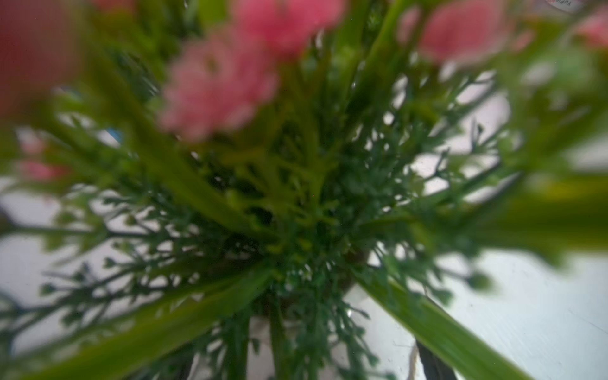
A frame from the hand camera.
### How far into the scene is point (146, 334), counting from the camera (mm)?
Estimated at 64 millimetres.

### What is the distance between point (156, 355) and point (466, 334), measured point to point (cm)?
It's about 9.9 centimetres.

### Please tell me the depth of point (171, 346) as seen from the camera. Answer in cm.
Roughly 7.4 centimetres.

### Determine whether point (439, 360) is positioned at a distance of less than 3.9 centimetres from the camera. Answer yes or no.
No

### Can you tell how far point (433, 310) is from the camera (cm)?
Close to 7.9 centimetres.

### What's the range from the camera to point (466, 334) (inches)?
Roughly 2.6 inches.

